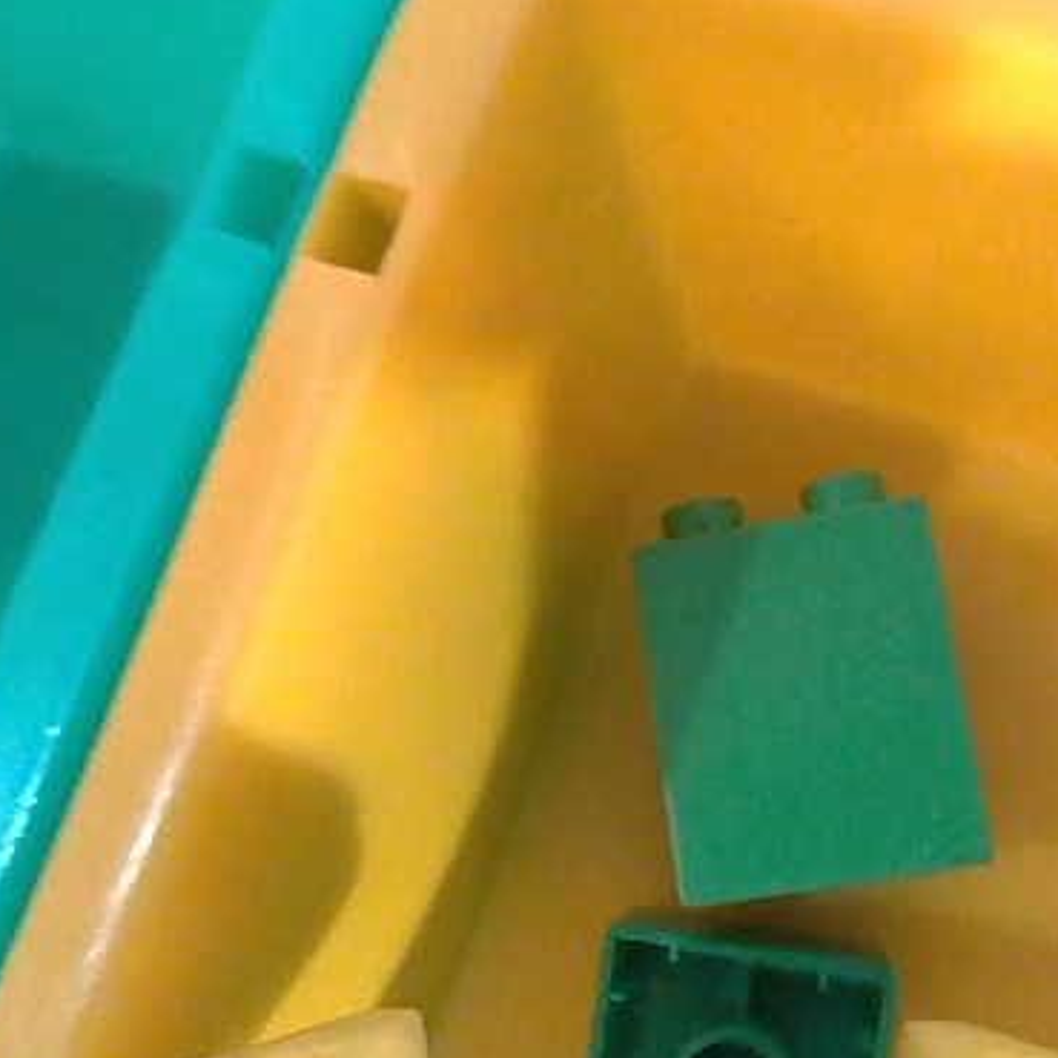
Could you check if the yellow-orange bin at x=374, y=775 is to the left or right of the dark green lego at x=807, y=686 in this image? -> left
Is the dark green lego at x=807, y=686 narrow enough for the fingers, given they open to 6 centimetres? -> yes
